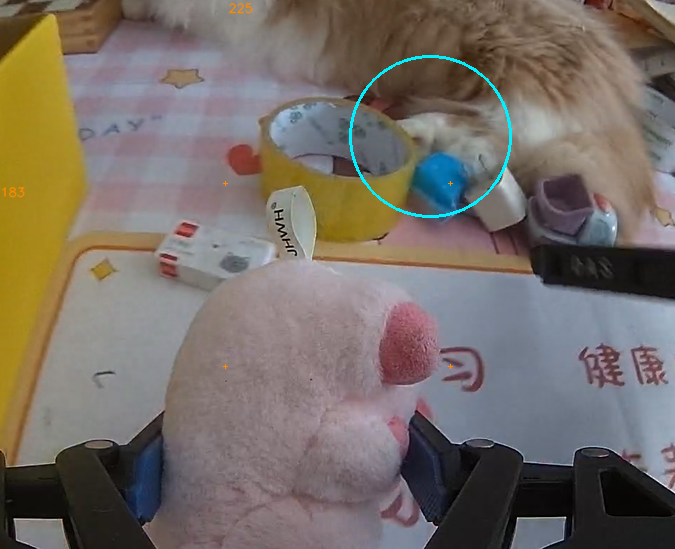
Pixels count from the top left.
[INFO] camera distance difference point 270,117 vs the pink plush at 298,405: 181 mm
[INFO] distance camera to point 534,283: 289 mm
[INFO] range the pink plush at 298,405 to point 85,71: 398 mm
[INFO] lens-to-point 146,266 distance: 259 mm
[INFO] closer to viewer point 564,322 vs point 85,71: Point 564,322
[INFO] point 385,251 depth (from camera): 288 mm
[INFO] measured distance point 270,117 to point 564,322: 199 mm
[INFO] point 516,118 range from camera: 330 mm
